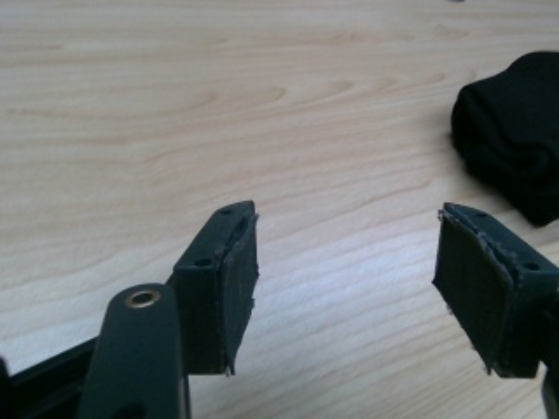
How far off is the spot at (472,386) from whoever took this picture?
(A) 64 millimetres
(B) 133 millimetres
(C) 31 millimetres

(B)

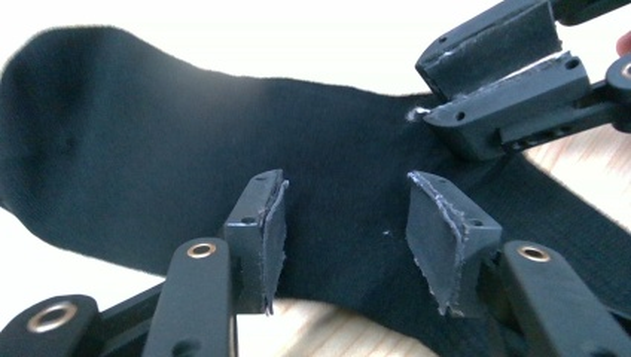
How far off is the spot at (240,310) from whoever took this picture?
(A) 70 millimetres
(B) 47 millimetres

(A)

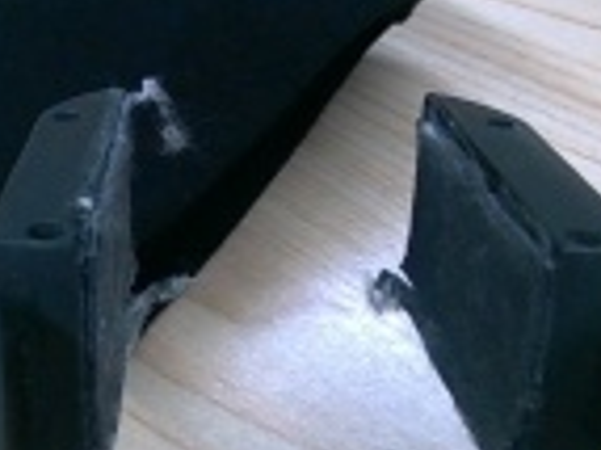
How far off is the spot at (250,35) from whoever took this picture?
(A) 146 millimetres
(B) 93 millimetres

(A)

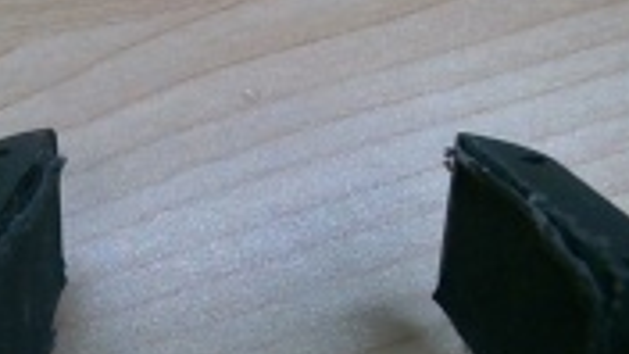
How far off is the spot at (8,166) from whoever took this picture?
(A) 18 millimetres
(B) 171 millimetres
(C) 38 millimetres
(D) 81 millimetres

(D)

